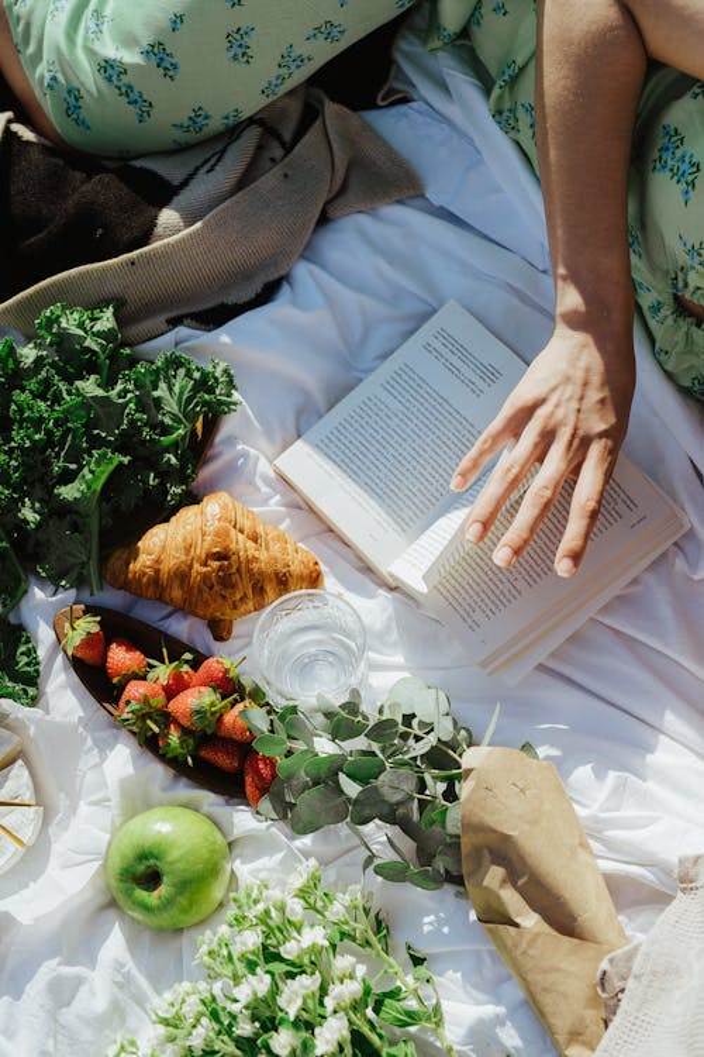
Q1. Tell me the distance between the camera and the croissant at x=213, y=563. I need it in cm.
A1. Around 102.3 cm

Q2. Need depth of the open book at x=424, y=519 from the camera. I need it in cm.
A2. Around 108.8 cm

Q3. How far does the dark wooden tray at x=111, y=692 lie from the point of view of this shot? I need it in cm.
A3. Around 105.8 cm

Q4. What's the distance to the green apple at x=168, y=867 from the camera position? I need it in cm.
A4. Around 99.2 cm

